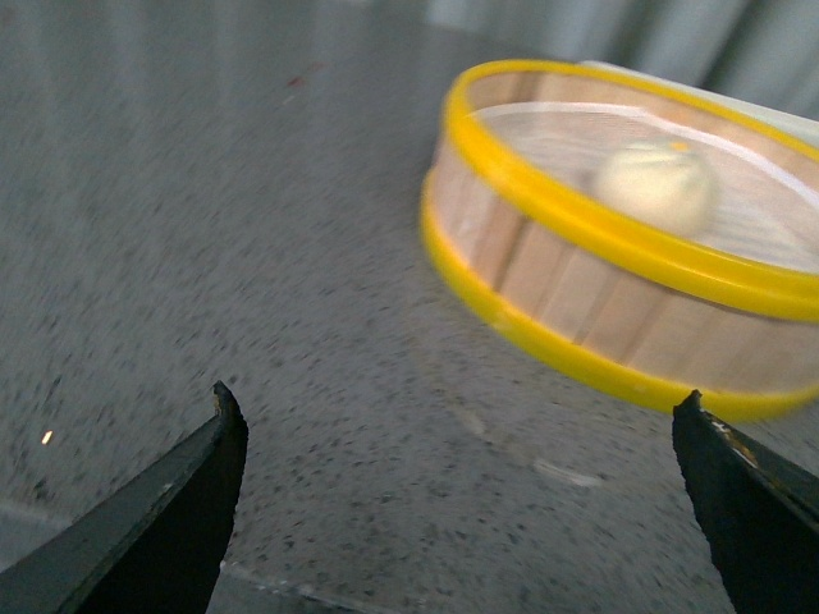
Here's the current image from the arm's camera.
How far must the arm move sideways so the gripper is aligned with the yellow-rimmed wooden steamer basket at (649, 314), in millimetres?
72 mm to the right, more or less.
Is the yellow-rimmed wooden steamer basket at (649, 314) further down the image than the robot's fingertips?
No.
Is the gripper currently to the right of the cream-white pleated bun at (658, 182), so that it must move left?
no
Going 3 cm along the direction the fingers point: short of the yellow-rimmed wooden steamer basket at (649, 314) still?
yes
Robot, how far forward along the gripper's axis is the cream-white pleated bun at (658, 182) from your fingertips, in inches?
Roughly 5.9 in.
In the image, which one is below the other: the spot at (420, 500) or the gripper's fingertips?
The spot at (420, 500) appears below the gripper's fingertips in the image.
